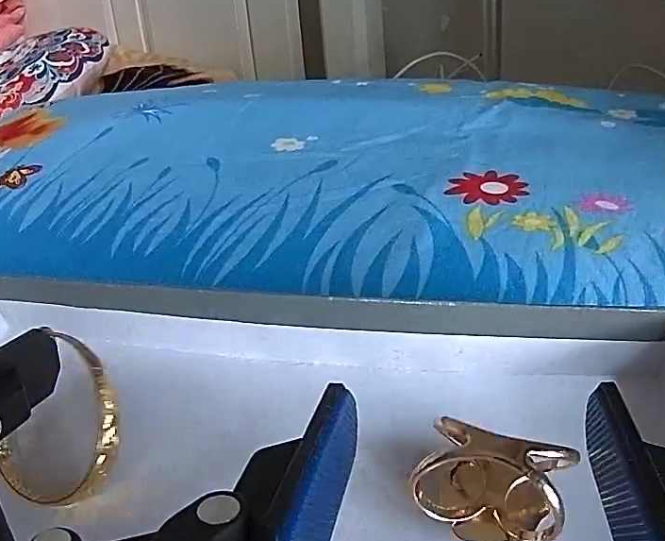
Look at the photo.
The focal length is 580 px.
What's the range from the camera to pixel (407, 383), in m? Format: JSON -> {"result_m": 0.19}
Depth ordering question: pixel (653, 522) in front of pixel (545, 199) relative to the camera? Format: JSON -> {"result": true}
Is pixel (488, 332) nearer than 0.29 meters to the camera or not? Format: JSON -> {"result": true}
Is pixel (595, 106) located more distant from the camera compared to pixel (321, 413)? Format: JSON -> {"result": true}
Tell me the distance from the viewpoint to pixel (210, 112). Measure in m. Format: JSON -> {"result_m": 0.40}
